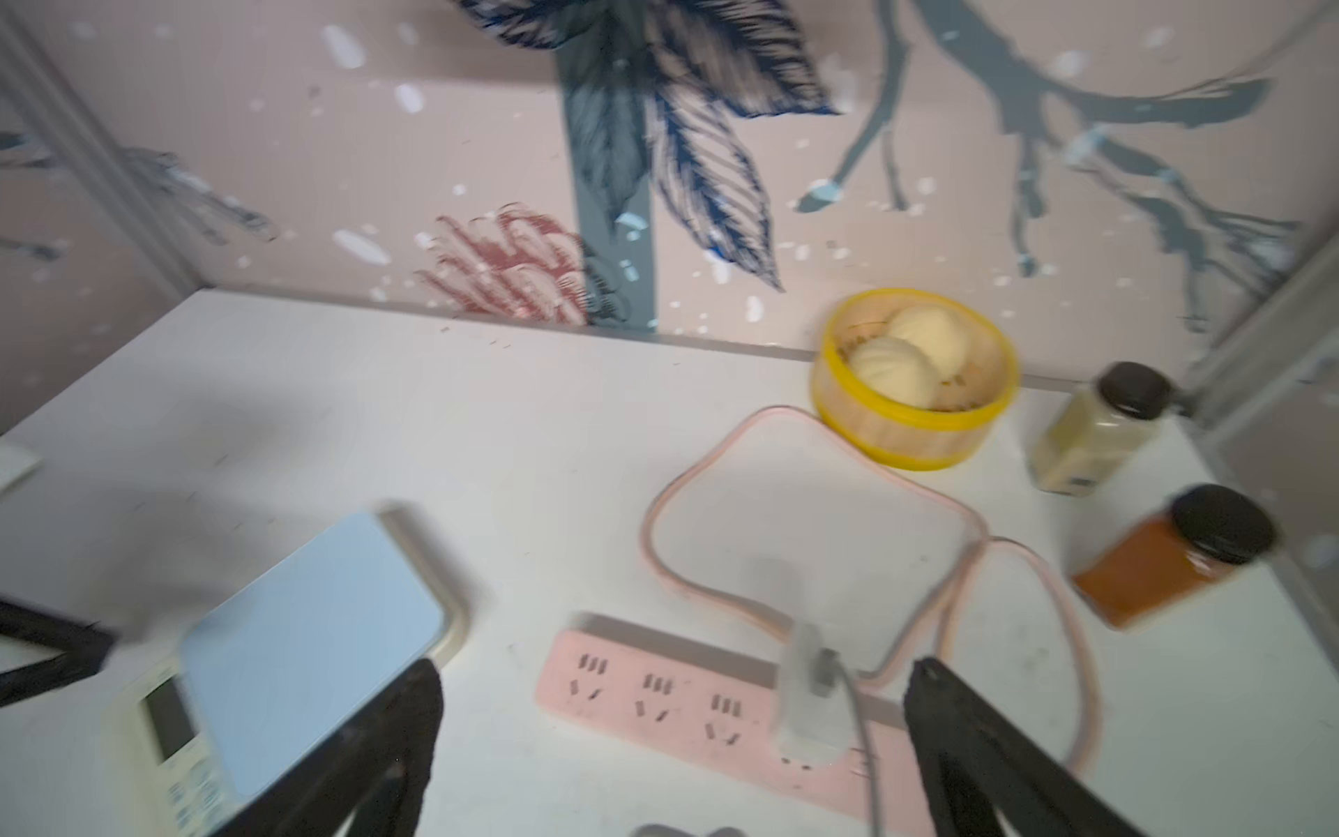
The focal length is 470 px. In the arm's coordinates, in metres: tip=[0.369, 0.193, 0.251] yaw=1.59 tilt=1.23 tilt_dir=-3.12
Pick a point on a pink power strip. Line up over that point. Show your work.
Pink power strip: pixel (639, 695)
Where the gripper would land: (673, 819)
Offset right in the image ≈ -0.021 m
Offset up in the image ≈ 0.051 m
Image right, in the arm's axes = (cos(yaw), sin(yaw)) = (cos(1.59), sin(1.59)) = (-0.019, 1.000)
Image up, in the arm's axes = (-sin(yaw), cos(yaw)) = (-1.000, -0.019)
Move = offset right · image right + offset up · image up = -0.021 · (-0.019, 1.000) + 0.051 · (-1.000, -0.019) = (-0.051, -0.022) m
Goal = tip + move = (0.369, 0.193) + (-0.051, -0.022) = (0.318, 0.171) m
Distance to move = √((-0.051)² + (-0.022)²) = 0.056 m
Already lined up (within 0.02 m)? 0.056 ≥ 0.02, so no
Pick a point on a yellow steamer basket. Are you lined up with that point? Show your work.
Yellow steamer basket: pixel (904, 437)
Where the gripper would land: (673, 819)
Offset right in the image ≈ 0.188 m
Offset up in the image ≈ 0.226 m
Image right, in the arm's axes = (cos(yaw), sin(yaw)) = (cos(1.59), sin(1.59)) = (-0.019, 1.000)
Image up, in the arm's axes = (-sin(yaw), cos(yaw)) = (-1.000, -0.019)
Move = offset right · image right + offset up · image up = 0.188 · (-0.019, 1.000) + 0.226 · (-1.000, -0.019) = (-0.230, 0.184) m
Goal = tip + move = (0.369, 0.193) + (-0.230, 0.184) = (0.139, 0.377) m
Distance to move = √((-0.230)² + 0.184²) = 0.295 m
Lined up (within 0.02 m)? 0.295 ≥ 0.02, so no
